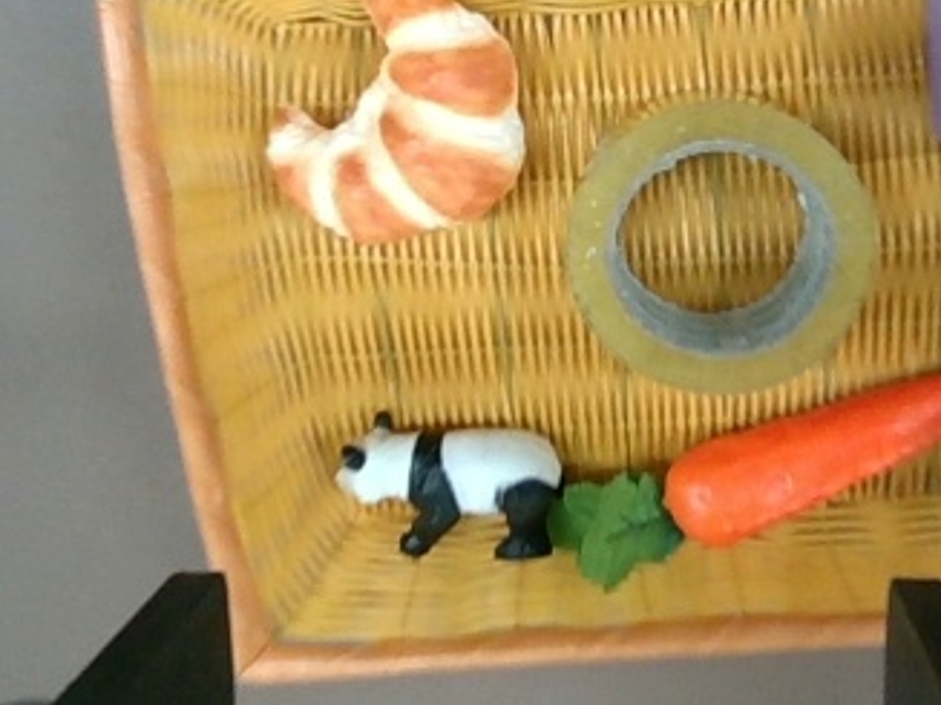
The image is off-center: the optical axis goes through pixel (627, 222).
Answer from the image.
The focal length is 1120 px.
### Give the position of the tape in the camera frame (x right, y down, z forward), in centimeters.
[4.6, 4.7, 42.0]

### camera frame is x right, y down, z forward. where is the croissant, in centimeters?
[-7.3, -2.4, 39.8]

